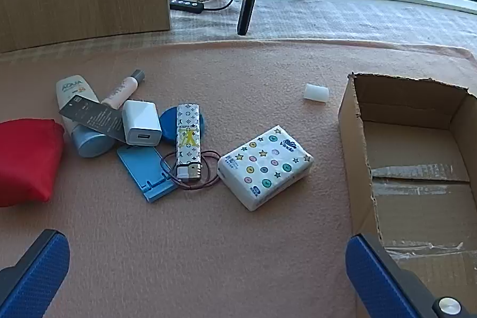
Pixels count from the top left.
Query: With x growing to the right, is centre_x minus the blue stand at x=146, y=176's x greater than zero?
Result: Yes.
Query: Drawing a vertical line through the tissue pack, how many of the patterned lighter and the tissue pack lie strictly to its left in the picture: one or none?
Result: One.
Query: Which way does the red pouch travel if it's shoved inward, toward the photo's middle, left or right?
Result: Right.
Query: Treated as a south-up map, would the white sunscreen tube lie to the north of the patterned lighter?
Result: No.
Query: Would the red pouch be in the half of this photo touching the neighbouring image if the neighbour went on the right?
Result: No.
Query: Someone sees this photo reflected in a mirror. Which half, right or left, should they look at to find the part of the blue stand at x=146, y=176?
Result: Right.
